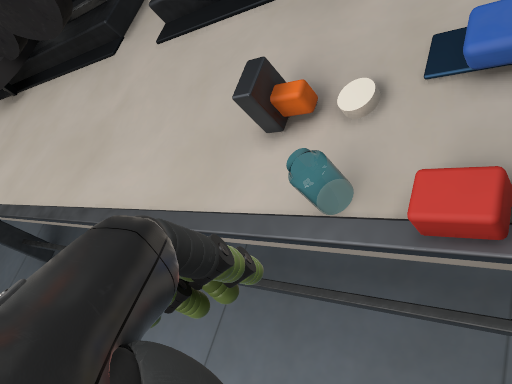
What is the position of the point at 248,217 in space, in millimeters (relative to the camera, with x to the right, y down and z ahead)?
(-11, 39, 673)

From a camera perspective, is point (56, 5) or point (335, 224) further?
point (56, 5)

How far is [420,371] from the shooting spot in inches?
48.16

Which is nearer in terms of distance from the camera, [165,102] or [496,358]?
[165,102]

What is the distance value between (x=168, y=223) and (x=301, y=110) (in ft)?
1.862

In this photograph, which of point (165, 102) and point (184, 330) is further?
point (184, 330)

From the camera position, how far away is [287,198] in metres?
0.651

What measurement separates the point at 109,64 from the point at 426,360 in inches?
51.53

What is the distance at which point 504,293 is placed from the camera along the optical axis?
1.194 meters

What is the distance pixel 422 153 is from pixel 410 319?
2.976 feet

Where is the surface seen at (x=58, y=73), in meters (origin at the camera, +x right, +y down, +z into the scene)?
(-0.759, -0.455, 1.690)

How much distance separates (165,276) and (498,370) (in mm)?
1258

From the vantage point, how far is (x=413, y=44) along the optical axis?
65.1cm

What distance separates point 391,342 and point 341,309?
200 mm

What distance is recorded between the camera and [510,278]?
120.3 centimetres

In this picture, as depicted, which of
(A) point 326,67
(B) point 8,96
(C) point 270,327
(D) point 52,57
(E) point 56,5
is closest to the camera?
(A) point 326,67

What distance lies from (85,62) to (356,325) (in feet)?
4.211

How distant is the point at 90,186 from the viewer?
106.4 cm

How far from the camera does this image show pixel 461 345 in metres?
1.194

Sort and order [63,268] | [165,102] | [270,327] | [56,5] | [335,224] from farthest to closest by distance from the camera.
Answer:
1. [270,327]
2. [56,5]
3. [165,102]
4. [335,224]
5. [63,268]

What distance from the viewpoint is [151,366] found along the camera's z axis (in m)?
0.092

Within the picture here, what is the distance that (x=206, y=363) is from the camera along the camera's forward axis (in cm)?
168.3

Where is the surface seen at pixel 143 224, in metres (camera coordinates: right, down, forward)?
(-0.034, 0.010, 0.132)
